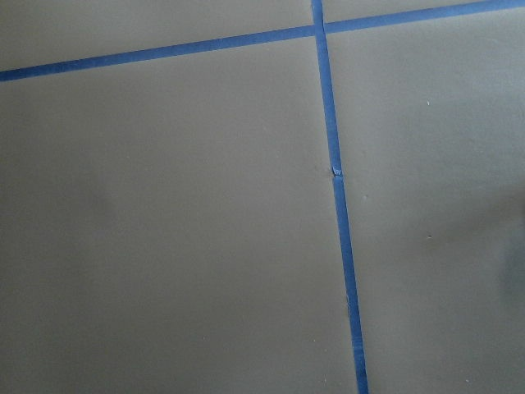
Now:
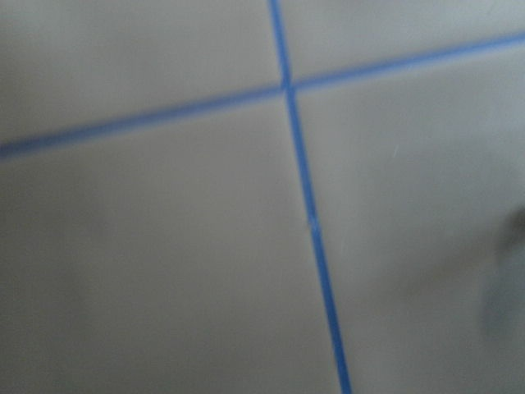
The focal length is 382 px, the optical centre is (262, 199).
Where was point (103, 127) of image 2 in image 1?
[120, 56]
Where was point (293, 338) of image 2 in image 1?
[307, 287]
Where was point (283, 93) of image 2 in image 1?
[312, 32]
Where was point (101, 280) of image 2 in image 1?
[111, 217]
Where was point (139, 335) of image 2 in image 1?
[149, 276]
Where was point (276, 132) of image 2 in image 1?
[303, 71]
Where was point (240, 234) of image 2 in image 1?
[259, 177]
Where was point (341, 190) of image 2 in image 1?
[368, 136]
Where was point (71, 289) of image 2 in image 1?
[79, 225]
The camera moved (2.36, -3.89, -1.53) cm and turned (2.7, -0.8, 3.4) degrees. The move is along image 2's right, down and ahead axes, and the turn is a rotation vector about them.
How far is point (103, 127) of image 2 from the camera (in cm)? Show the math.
Match in image 1: (120, 56)
Lens distortion: small
Without the rotation = (120, 56) rotated by (-2.7, 0.8, -3.4) degrees = (121, 85)
Parallax in y = 85 − 127 = -42 px
Pixels from centre = 85 − 199 = -114 px
Depth = (focal length × move down − pixels from centre × move ahead) ÷ parallax = (382 × (-3.89) − (-114) × (-1.53)) ÷ (-42) = (-1485.98 − 174.42) ÷ (-42) = -1660.4 ÷ (-42) = 39.5 cm
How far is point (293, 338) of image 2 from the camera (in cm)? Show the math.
Match in image 1: (307, 287)
Lens distortion: small
Without the rotation = (307, 287) rotated by (-2.7, 0.8, -3.4) degrees = (319, 303)
Parallax in y = 303 − 338 = -35 px
Pixels from centre = 303 − 199 = 104 px
Depth = (focal length × move down − pixels from centre × move ahead) ÷ parallax = (382 × (-3.89) − 104 × (-1.53)) ÷ (-35) = (-1485.98 − (-159.12)) ÷ (-35) = -1326.86 ÷ (-35) = 37.9 cm
